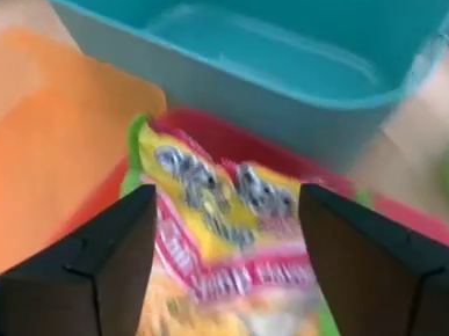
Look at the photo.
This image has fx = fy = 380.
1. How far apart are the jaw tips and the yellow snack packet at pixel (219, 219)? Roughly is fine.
69mm
